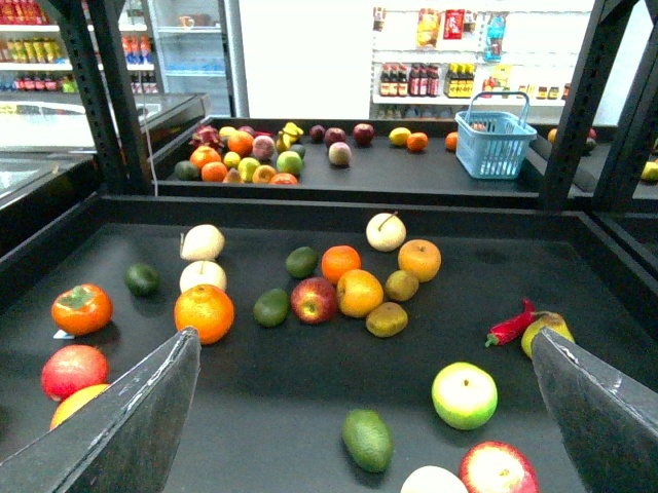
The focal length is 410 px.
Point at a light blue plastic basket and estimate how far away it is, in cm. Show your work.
Pixel: (495, 144)
Opposite edges: (458, 137), (536, 135)
Size in the image = √((536 − 458)² + (137 − 135)²) = 78 px
Actual size ≈ 26.4 cm
Depth = focal length × actual size ÷ size in the image = 410 × 26.4 ÷ 78 = 138.8 cm
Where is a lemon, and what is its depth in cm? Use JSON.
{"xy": [398, 135], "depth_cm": 170.1}
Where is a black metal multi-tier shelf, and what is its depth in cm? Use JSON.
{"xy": [469, 304], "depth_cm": 78.5}
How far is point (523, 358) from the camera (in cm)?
66.2
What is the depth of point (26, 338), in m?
0.693
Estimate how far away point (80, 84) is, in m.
0.912
